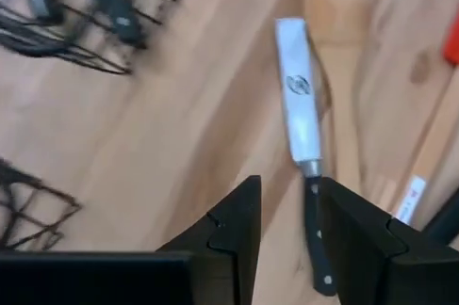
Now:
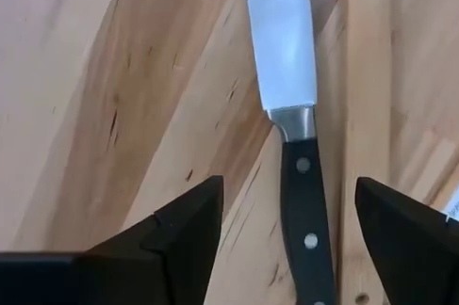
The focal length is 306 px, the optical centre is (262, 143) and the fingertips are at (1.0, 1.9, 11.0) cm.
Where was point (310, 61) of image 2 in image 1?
[316, 134]
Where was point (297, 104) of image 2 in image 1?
[310, 158]
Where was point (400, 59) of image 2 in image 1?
[361, 137]
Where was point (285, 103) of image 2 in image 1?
[305, 157]
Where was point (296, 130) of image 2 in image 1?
[310, 171]
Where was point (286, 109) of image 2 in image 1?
[304, 160]
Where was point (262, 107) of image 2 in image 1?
[292, 159]
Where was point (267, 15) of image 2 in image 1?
[295, 110]
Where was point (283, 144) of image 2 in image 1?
[303, 178]
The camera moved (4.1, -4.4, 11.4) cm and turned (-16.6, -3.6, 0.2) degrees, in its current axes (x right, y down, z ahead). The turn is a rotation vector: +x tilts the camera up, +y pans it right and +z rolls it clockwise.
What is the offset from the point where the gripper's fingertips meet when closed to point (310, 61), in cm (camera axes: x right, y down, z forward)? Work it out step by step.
Match in image 1: (316, 134)
Lens distortion: small
Without the rotation = (316, 134) rotated by (16.6, 3.6, -0.2) degrees = (339, 41)
Parallax in x = 339 - 310 = 29 px
Pixels from centre = 339 - 262 = 77 px
Depth = (focal length × move right - pixels from centre × move ahead) / parallax = (306 × 4.1 - 77 × 11.4) / 29 = (1254.6 - 877.8) / 29 = 376.8 / 29 = 13.0 cm
Right of the camera = (x - centre x) × depth / focal length = (310 - 262) × 13.0 / 306 = 2.0 cm
Down from the camera = (y - centre y) × depth / focal length = (61 - 143) × 13.0 / 306 = -3.5 cm
From the fingertips = (right, down, depth) - fingertips = (2.0, -3.5, 13.0) - (1.0, 1.9, 11.0) = (1.0, -5.4, 2.0) cm
Is that point where the fingertips would close? no
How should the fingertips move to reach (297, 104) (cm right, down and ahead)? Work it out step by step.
Match in image 1: (310, 158)
Lens distortion: small
Without the rotation = (310, 158) rotated by (16.6, 3.6, -0.2) degrees = (332, 67)
Parallax in y = 67 - 104 = -37 px
Pixels from centre = 67 - 143 = -76 px
Depth = (focal length × move down - pixels from centre × move ahead) / parallax = (306 × (-4.4) - (-76) × 11.4) / (-37) = (-1346.4 - (-866.4)) / (-37) = -480 / (-37) = 13.0 cm
Right of the camera = (x - centre x) × depth / focal length = (297 - 262) × 13.0 / 306 = 1.5 cm
Down from the camera = (y - centre y) × depth / focal length = (104 - 143) × 13.0 / 306 = -1.7 cm
From the fingertips = (right, down, depth) - fingertips = (1.5, -1.7, 13.0) - (1.0, 1.9, 11.0) = (0.5, -3.6, 2.0) cm
Is that point where the fingertips would close? no
